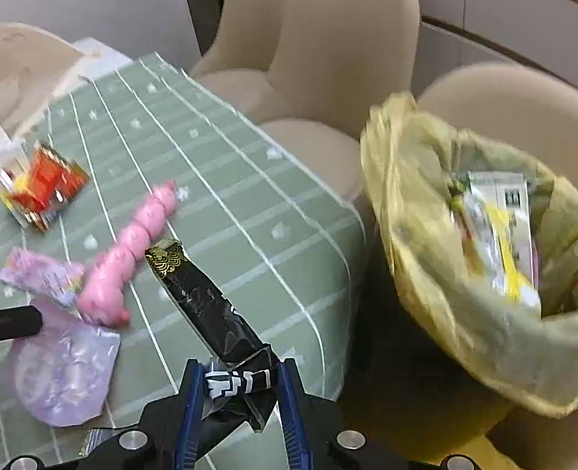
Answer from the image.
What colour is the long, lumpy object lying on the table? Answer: Pink
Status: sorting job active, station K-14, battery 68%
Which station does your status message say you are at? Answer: The status message says I am at station K-14.
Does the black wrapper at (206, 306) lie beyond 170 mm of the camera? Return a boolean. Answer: false
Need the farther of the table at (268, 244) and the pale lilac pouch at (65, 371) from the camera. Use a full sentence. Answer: Of the table at (268, 244) and the pale lilac pouch at (65, 371), the more remote from the camera is the table.
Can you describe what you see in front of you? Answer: My black gripper is holding a dark wrapper over a green table scattered with other wrappers and a pink object, beside a bin lined with a yellow bag and some beige chairs.
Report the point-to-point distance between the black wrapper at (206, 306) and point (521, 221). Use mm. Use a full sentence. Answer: The black wrapper at (206, 306) and point (521, 221) are 269 mm apart.
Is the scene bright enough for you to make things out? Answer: Yes, the scene is evenly lit and the objects are easy to make out.
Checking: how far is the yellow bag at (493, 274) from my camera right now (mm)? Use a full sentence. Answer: Seen from the camera, the yellow bag at (493, 274) lies at a depth of 203 mm.
